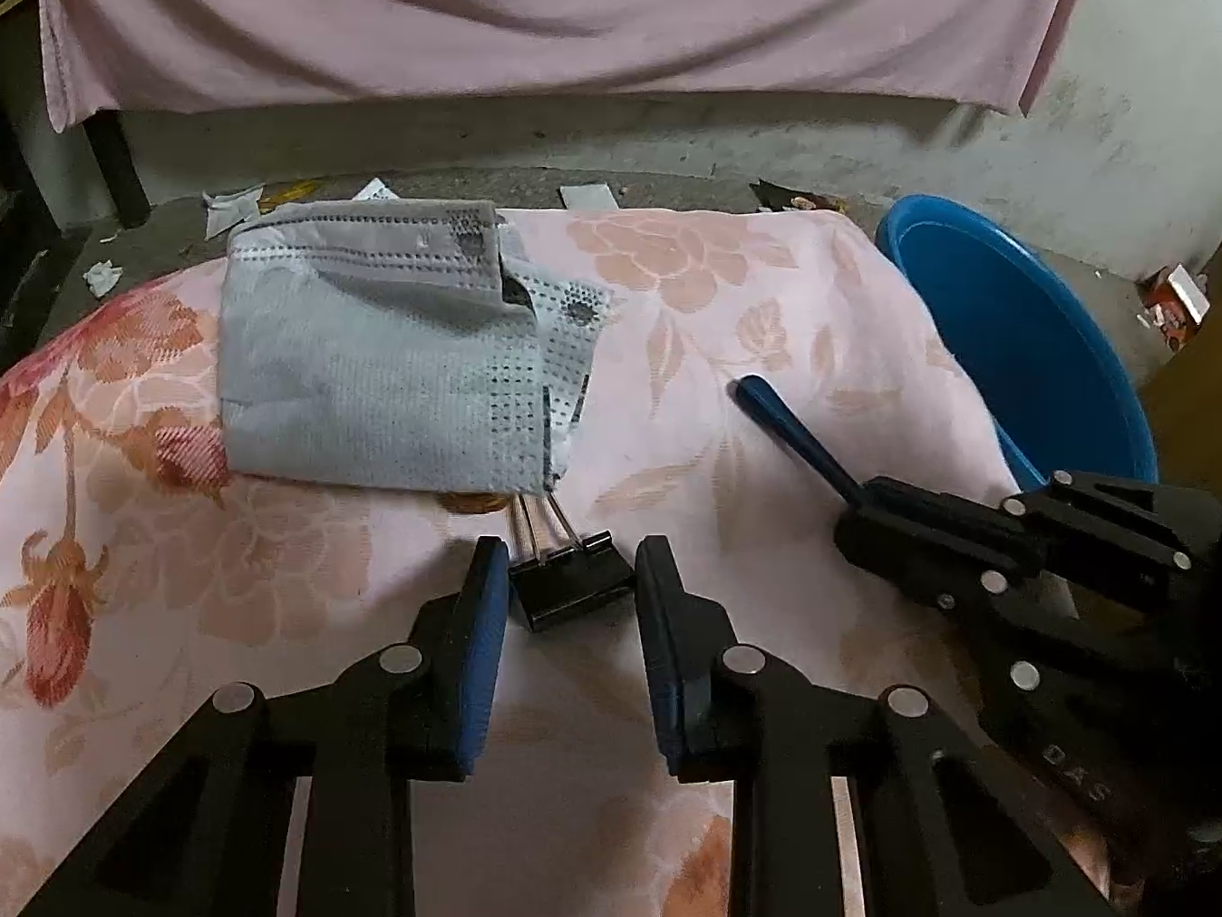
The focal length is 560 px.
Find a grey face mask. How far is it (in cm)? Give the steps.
Pixel: (392, 371)
Edge pixels: (403, 492), (421, 199)
Size in the image = √((421 - 403)² + (492 - 199)²) = 294 px
Real size ≈ 5.8 cm
Depth = focal length · real size / size in the image = 560 · 5.8 / 294 = 11.0 cm
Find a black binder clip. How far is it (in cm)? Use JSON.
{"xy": [567, 589], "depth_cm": 11.4}
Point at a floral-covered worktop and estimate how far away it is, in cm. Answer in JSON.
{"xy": [273, 571], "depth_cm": 11.0}
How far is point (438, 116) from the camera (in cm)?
85.1
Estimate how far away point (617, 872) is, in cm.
7.8
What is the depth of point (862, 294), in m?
0.172
